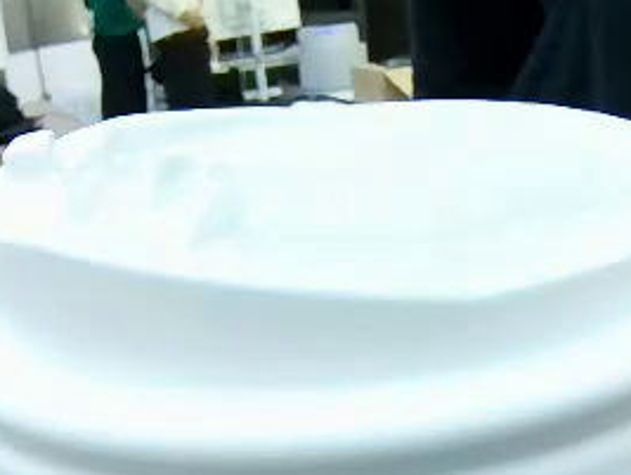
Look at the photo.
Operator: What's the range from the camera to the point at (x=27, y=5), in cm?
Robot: roughly 569.9 centimeters
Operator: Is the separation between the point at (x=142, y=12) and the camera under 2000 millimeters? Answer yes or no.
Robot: no
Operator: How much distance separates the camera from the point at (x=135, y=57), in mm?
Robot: roughly 4421 millimeters
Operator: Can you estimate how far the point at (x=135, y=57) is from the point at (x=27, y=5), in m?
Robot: roughly 1.810 meters
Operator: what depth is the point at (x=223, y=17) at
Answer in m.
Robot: roughly 4.786 meters
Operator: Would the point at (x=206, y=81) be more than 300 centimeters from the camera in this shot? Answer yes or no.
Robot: yes
